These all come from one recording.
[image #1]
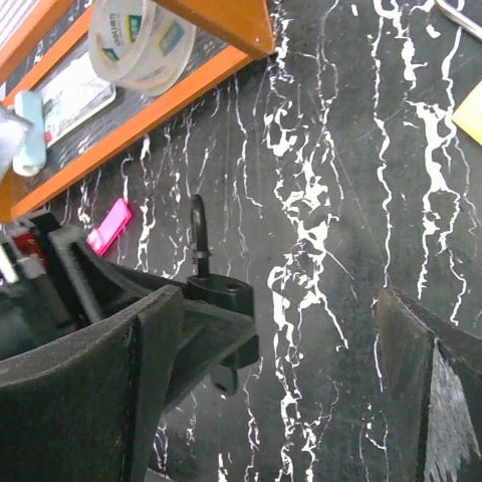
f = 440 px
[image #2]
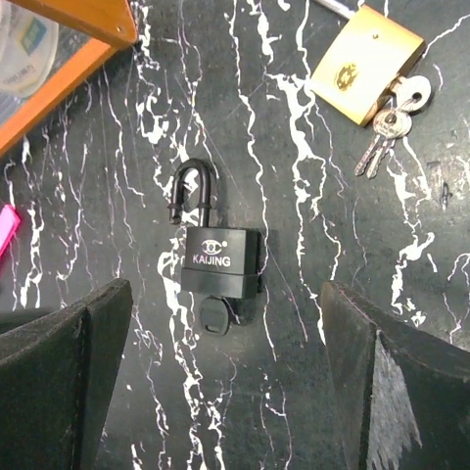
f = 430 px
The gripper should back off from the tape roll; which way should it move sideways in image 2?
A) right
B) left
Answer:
A) right
